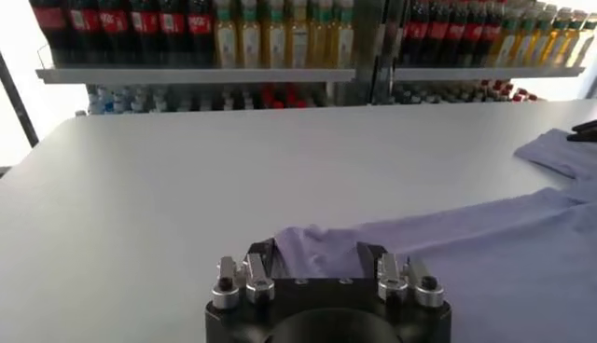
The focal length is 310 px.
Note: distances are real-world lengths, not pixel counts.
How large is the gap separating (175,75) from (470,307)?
89.2 cm

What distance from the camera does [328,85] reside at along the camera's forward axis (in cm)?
121.0

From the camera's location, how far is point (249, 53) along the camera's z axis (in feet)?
2.964

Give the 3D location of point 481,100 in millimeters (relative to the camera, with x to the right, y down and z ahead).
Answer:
(770, -321, 1285)

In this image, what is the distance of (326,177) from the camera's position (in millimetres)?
322

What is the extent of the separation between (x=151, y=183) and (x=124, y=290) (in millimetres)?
121

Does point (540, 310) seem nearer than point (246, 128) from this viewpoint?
Yes

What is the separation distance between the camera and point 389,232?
0.252m

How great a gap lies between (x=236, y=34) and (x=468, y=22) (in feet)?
2.522

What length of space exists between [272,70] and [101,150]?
66.6cm

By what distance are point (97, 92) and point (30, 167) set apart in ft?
2.987

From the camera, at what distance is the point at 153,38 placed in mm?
829

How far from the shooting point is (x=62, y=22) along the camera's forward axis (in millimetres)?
765

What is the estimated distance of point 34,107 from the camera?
1.322 metres

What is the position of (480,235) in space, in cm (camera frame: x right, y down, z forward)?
(15.3, 4.9, 25.7)

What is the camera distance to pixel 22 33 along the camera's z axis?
1.190 m

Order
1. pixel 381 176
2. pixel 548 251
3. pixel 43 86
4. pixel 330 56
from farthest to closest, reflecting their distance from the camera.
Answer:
pixel 43 86, pixel 330 56, pixel 381 176, pixel 548 251

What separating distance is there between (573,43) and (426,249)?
4.670 feet

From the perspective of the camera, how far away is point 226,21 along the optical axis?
853mm

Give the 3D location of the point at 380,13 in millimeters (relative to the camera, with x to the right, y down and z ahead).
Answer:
(225, -451, 846)

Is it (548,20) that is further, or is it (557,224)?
(548,20)

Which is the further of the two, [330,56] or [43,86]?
[43,86]

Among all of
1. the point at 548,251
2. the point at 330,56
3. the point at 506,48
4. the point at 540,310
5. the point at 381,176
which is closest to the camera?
the point at 540,310
